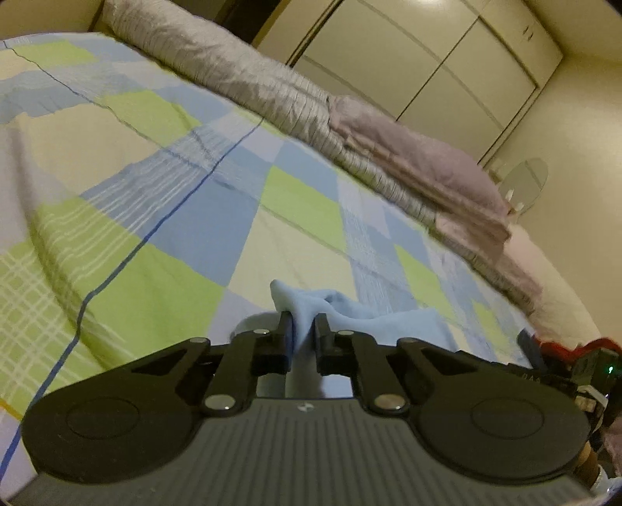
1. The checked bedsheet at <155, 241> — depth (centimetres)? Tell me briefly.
Along the camera's viewing axis, the checked bedsheet at <155, 241> is 20.5 centimetres out.
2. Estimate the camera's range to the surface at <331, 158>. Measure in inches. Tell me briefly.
The z-distance from the camera to the surface at <331, 158> is 28.3 inches.
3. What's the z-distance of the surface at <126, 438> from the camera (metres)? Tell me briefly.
From the viewpoint of this photo, the surface at <126, 438> is 0.042 metres away.
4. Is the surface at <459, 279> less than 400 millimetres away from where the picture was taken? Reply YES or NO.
NO
